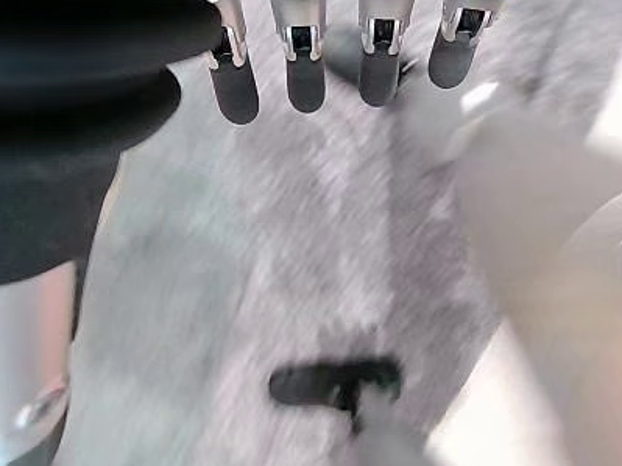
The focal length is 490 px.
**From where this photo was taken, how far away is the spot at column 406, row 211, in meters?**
0.649 m.

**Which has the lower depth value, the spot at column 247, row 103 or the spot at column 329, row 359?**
The spot at column 247, row 103.

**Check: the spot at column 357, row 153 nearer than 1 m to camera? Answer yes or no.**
Yes.

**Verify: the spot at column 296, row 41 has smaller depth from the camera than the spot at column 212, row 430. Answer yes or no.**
Yes.

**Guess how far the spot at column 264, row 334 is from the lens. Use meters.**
0.678 m.

